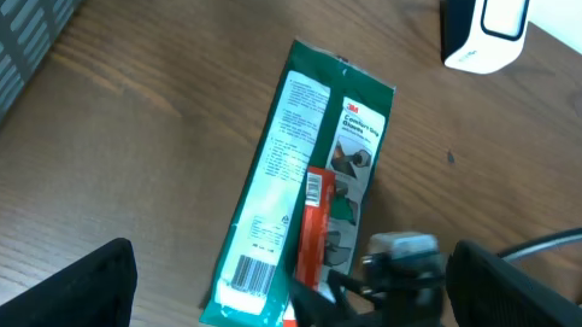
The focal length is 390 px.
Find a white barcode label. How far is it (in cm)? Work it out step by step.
Location: (254, 272)
Edges: (235, 270), (270, 282)
Size in the image = √((270 - 235)² + (282 - 270)²) = 37 px
Actual size ≈ 3.6 cm
Depth = focal length · actual size / size in the image = 390 · 3.6 / 37 = 37.9 cm
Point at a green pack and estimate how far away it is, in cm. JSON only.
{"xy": [329, 110], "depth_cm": 43.0}
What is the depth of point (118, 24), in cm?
37.7
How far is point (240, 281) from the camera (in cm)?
36.2
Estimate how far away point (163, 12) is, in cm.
39.5
